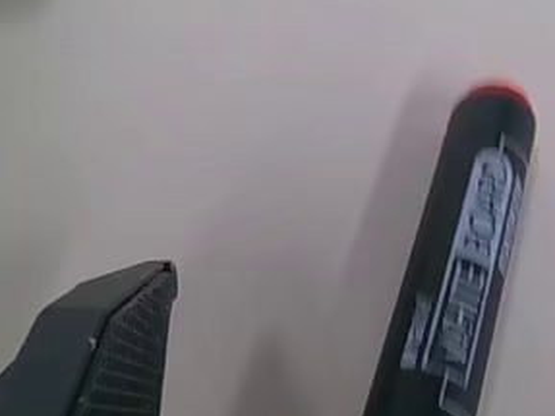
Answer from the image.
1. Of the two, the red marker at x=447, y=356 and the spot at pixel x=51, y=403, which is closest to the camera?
spot at pixel x=51, y=403
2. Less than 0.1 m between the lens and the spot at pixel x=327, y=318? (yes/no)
no
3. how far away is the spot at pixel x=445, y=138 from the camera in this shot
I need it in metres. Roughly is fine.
0.15
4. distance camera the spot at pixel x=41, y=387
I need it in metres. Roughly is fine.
0.07
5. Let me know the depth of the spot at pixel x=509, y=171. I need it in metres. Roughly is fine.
0.15
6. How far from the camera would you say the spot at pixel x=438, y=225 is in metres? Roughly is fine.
0.14
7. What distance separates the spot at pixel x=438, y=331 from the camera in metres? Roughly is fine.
0.12
